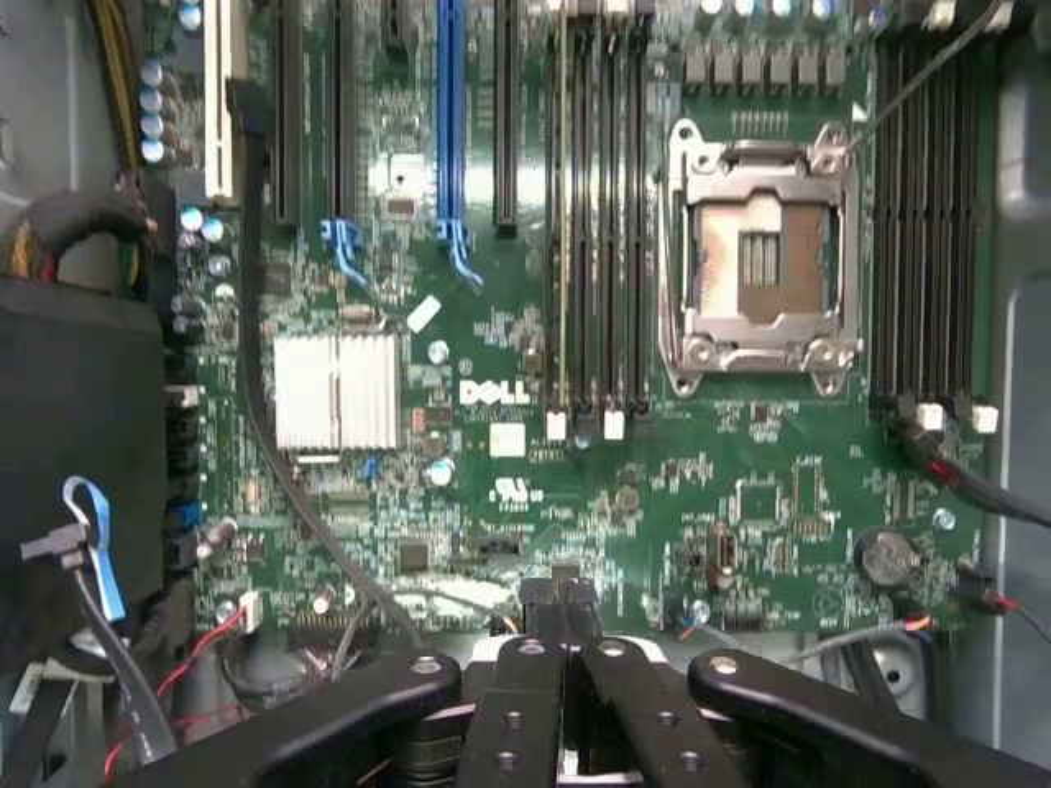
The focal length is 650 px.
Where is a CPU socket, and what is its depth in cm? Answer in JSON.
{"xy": [757, 253], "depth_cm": 24.2}
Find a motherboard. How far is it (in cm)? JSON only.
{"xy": [614, 286], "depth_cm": 24.2}
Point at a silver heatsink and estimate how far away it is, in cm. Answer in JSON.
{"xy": [337, 384], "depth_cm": 23.7}
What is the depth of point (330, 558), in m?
0.25
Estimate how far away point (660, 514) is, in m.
0.25
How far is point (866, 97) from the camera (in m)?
0.24
